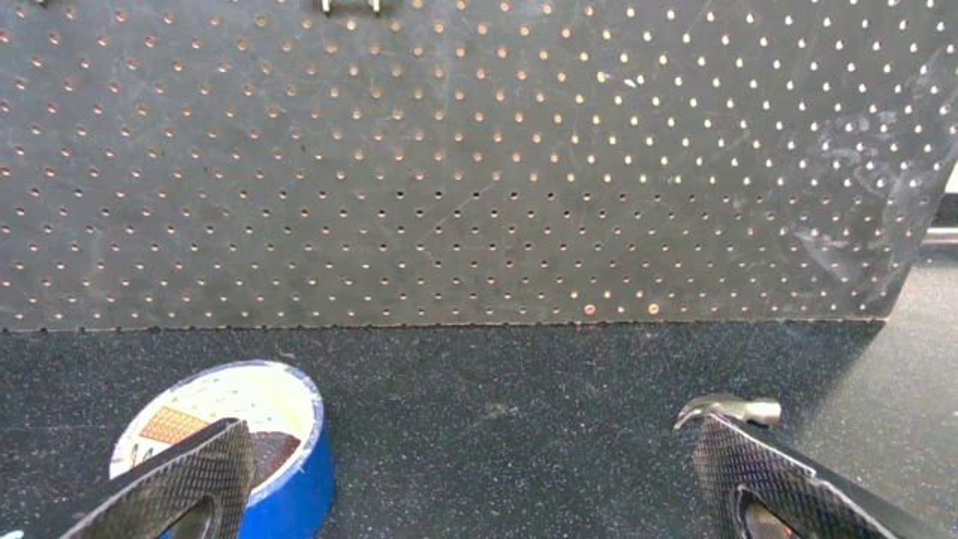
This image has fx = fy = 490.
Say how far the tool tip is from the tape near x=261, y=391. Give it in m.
0.203 m
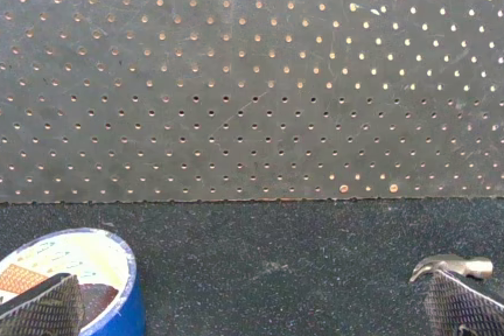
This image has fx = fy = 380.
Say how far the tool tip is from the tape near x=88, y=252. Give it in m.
0.203 m
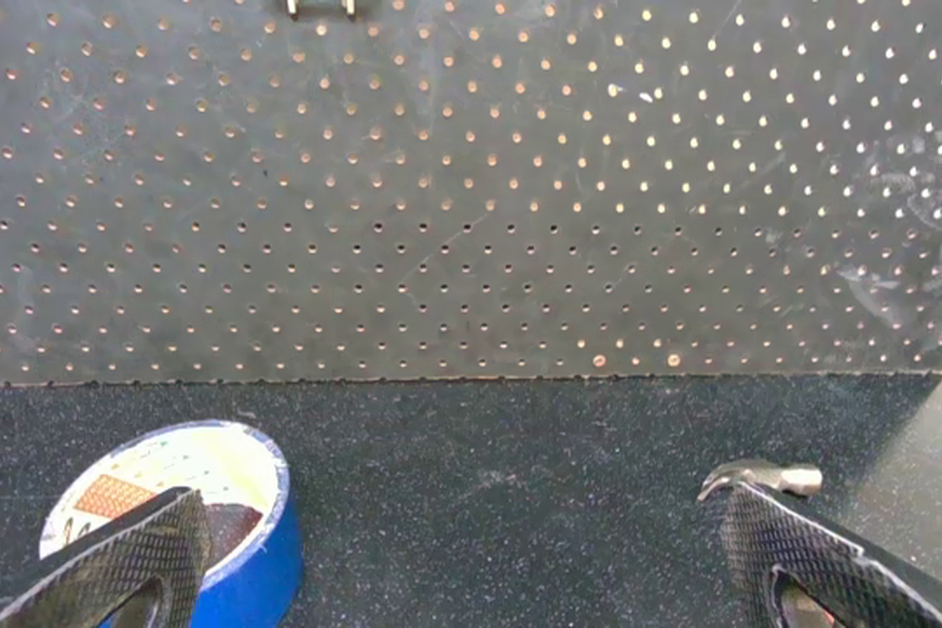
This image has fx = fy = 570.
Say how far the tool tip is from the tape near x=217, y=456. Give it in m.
0.203 m
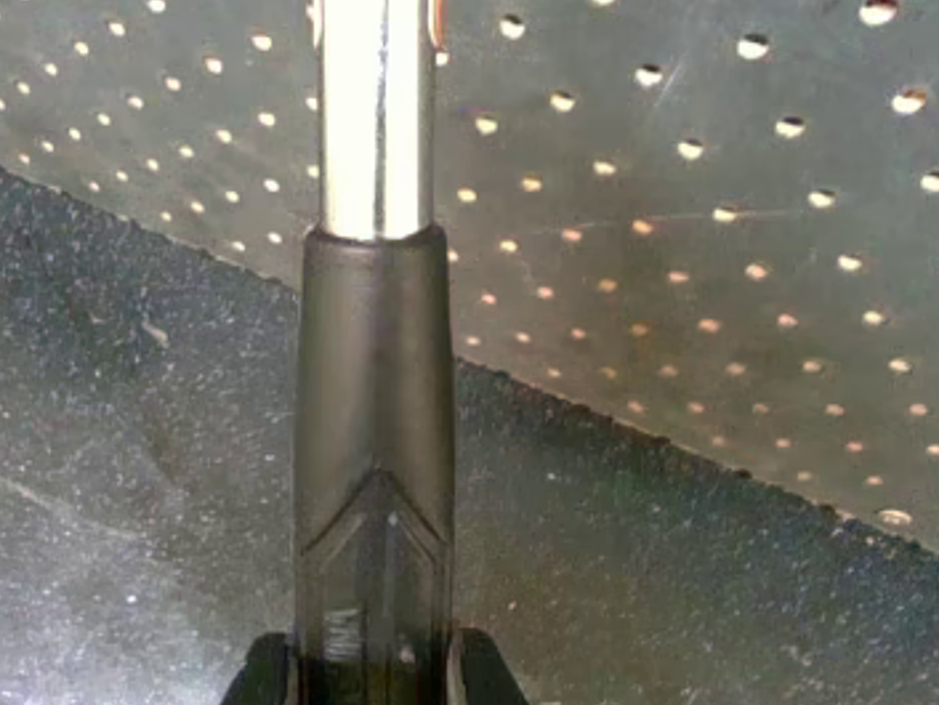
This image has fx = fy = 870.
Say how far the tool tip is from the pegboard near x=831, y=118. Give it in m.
0.116 m
